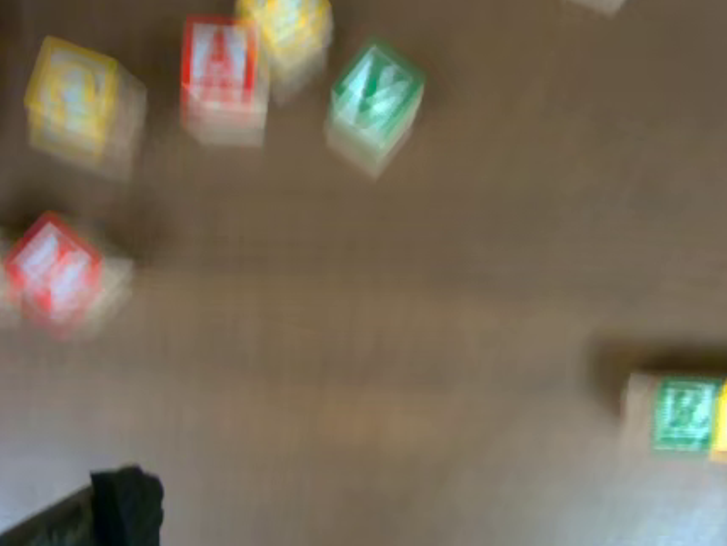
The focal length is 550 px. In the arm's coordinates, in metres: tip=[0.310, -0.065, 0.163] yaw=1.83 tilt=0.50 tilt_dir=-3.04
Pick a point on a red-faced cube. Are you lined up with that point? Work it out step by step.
Red-faced cube: at (224, 77)
Where the gripper would land: (399, 383)
Gap right in the picture ≈ -0.076 m
Gap up in the picture ≈ 0.132 m
Picture right, in the arm's axes = (cos(yaw), sin(yaw)) = (cos(1.83), sin(1.83)) = (-0.256, 0.967)
Picture up, in the arm's axes = (-sin(yaw), cos(yaw)) = (-0.967, -0.256)
Move = gap right × picture right + gap up × picture up = -0.076 × (-0.256, 0.967) + 0.132 × (-0.967, -0.256) = (-0.108, -0.107) m
New position = tip + move = (0.310, -0.065) + (-0.108, -0.107) = (0.202, -0.172) m
Length of the move = √((-0.108)² + (-0.107)²) = 0.152 m
Lined up (within 0.02 m)? 0.152 ≥ 0.02, so no
